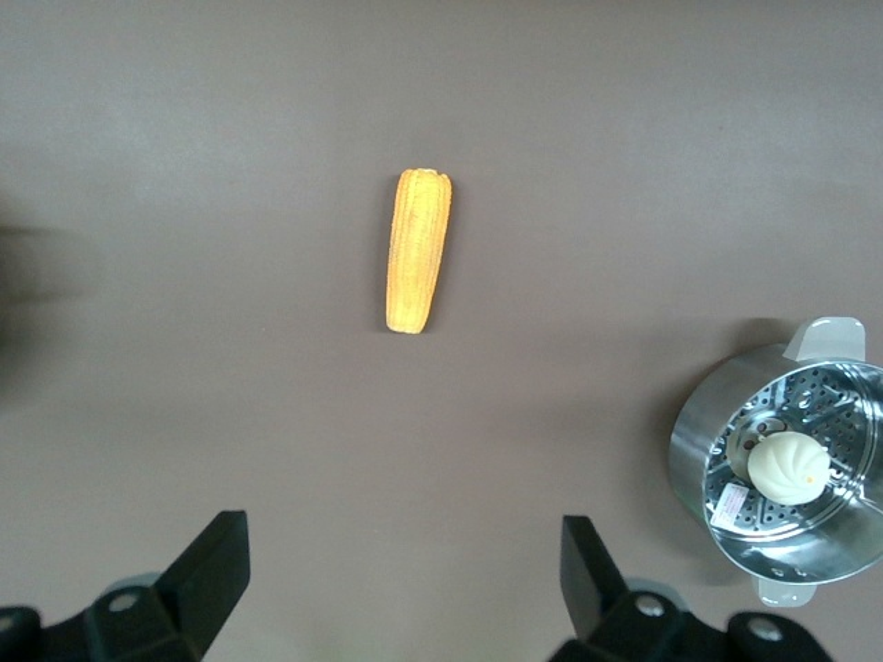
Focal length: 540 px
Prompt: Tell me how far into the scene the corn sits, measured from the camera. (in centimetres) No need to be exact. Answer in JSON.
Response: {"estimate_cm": 48}

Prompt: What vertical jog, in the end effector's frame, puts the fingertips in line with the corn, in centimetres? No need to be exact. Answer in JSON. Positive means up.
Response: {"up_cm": 13}

